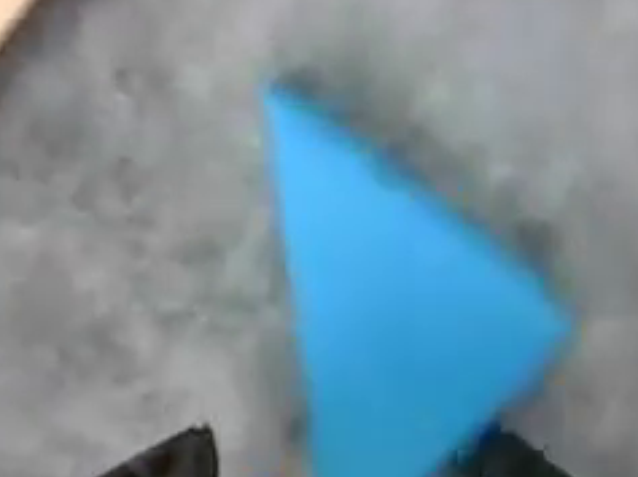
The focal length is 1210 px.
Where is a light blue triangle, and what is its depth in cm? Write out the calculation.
Location: (426, 330)
Endpoints: (298, 329), (551, 293)
Apparent size = sqrt((551 - 298)^2 + (329 - 293)^2) = 256 px
Real size: about 2.3 cm
Depth = focal length * real size / apparent size = 1210 * 2.3 / 256 = 10.9 cm
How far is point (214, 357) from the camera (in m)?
0.12
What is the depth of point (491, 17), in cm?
10.6
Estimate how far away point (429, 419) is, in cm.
11.2
